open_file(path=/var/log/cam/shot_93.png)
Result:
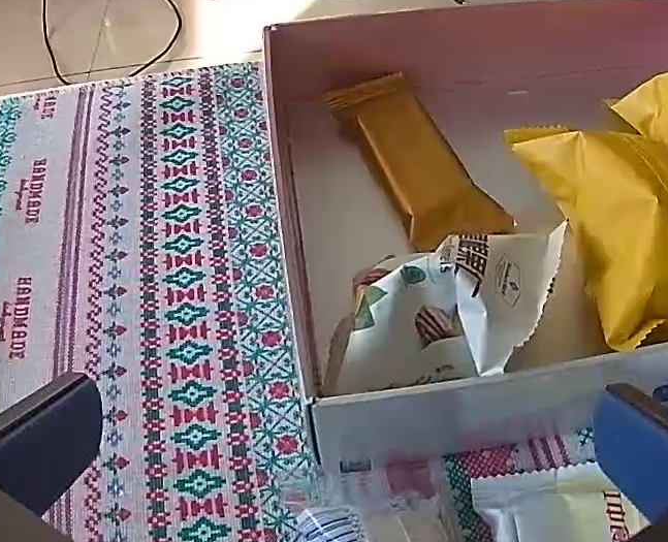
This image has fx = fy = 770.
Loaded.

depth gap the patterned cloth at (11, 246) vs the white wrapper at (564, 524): 99mm
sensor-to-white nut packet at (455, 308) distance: 232mm
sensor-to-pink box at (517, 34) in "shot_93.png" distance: 349mm
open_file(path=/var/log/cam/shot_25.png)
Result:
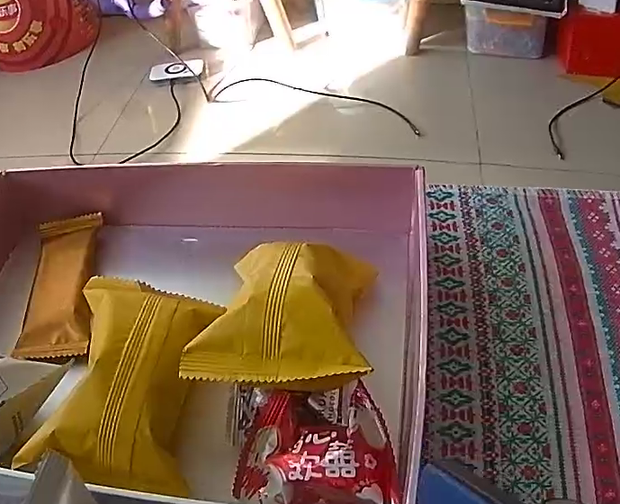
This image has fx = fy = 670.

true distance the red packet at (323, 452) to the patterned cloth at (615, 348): 166mm
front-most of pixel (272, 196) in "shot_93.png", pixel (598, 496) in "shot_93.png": pixel (598, 496) in "shot_93.png"
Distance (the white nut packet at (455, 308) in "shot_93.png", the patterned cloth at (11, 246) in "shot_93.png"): 193mm
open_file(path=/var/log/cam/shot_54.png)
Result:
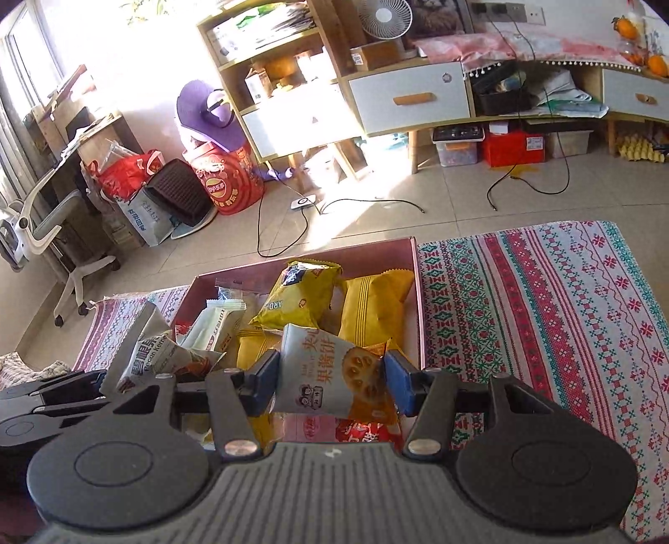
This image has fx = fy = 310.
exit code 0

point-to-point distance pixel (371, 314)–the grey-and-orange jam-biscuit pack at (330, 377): 99mm
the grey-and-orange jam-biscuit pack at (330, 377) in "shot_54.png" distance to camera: 125mm
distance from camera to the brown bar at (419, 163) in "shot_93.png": 316mm
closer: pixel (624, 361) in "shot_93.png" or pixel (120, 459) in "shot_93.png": pixel (624, 361) in "shot_93.png"
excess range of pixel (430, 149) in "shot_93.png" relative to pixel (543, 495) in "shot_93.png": 99mm
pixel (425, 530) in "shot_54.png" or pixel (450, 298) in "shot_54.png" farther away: pixel (450, 298) in "shot_54.png"
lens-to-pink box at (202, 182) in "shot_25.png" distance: 367mm
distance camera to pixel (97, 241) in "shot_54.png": 1540mm
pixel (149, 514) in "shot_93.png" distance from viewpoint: 239mm
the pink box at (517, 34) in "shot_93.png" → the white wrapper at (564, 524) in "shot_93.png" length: 234mm
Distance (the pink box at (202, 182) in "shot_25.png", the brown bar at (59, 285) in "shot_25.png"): 97mm
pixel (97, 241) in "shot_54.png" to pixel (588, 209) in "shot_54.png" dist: 2404mm
